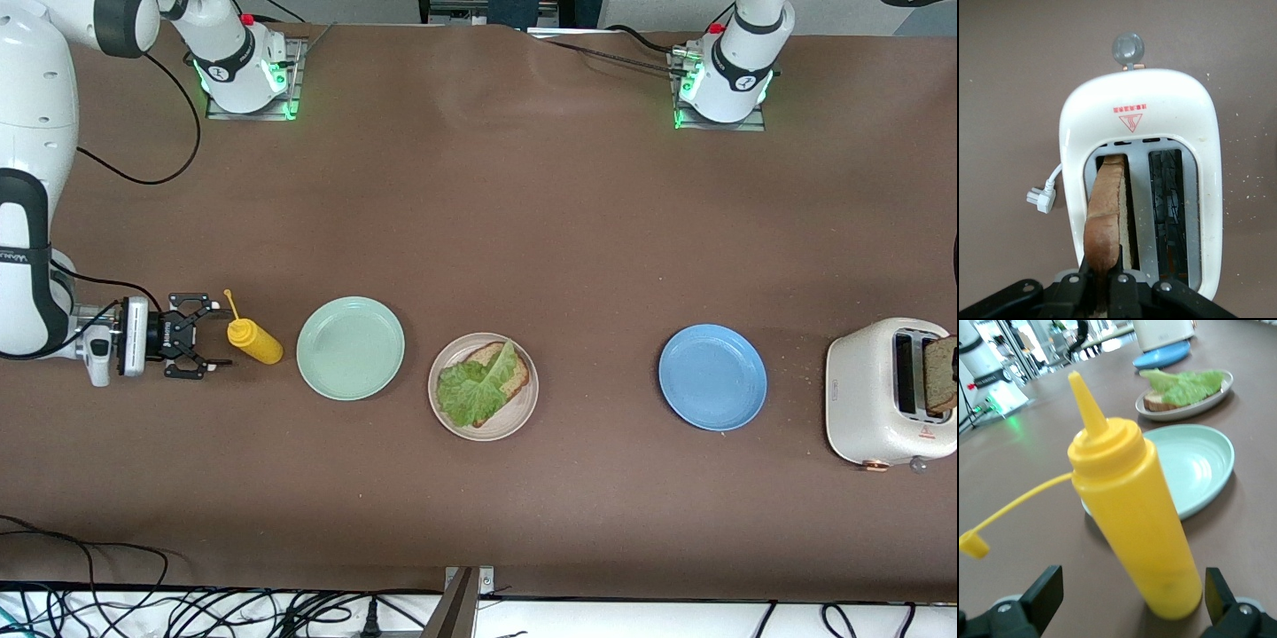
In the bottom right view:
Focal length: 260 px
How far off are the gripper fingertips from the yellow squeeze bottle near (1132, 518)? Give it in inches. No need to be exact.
Around 2 inches to the yellow squeeze bottle near (1132, 518).
